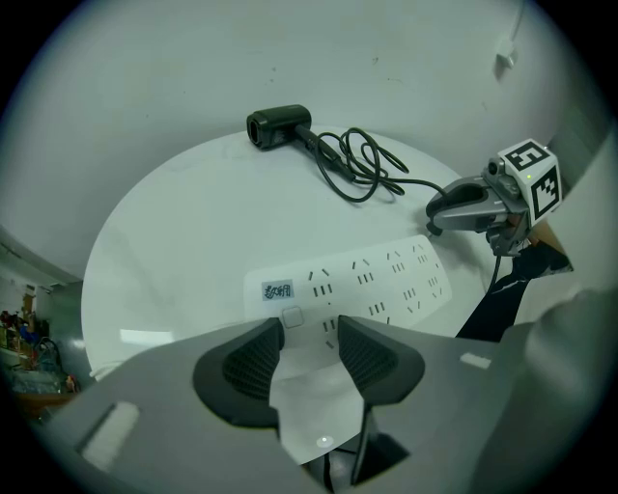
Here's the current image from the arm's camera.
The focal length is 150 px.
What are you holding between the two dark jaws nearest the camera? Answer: Nothing appears to be held, as the jaws are open.
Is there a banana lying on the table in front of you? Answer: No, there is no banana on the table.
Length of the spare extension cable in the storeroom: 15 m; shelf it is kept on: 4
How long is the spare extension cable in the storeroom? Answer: 15 m
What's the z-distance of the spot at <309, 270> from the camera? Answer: That's 128 mm.
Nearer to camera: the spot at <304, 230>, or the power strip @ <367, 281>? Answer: The power strip @ <367, 281> is nearer the lens.
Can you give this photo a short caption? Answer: A robot gripper reaches over a power strip on a round white table, with a hair dryer and its cord behind.
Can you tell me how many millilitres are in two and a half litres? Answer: 2,500 millilitres
